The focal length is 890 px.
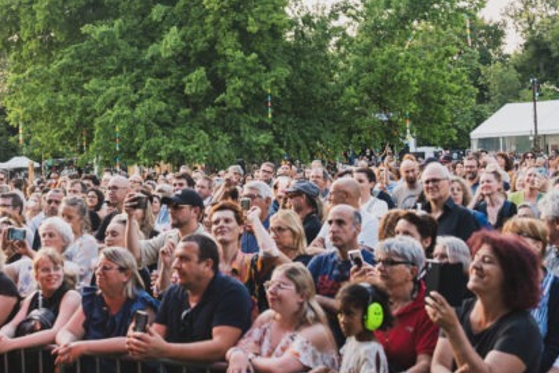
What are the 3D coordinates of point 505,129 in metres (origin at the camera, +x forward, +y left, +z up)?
(51.65, -12.68, 3.33)

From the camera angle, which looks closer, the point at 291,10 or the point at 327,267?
the point at 327,267

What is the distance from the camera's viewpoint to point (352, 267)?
556 centimetres

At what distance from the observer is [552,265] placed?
5.35 metres

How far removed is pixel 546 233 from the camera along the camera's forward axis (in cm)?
499

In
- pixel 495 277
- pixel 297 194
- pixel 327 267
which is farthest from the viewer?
pixel 297 194

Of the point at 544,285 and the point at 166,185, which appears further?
the point at 166,185

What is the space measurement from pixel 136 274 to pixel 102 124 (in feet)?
67.4

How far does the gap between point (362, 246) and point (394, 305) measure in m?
2.48

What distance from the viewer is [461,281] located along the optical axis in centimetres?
486

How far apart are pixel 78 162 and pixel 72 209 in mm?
21400

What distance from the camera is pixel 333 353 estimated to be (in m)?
4.34

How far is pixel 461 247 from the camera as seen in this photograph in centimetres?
497

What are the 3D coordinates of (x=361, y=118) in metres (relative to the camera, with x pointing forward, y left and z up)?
(29.33, -2.65, 2.25)

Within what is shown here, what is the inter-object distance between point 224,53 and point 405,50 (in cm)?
631

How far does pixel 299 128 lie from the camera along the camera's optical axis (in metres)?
28.0

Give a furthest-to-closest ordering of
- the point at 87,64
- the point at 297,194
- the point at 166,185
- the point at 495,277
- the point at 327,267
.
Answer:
1. the point at 87,64
2. the point at 166,185
3. the point at 297,194
4. the point at 327,267
5. the point at 495,277

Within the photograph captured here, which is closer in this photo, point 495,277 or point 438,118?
point 495,277

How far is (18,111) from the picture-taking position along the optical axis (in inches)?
1146

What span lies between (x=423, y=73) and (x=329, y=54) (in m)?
3.09

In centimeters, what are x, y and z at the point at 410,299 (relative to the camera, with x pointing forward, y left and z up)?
(448, -63, -54)

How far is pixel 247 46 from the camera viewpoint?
2683 cm

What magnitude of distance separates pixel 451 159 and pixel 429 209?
18.1m
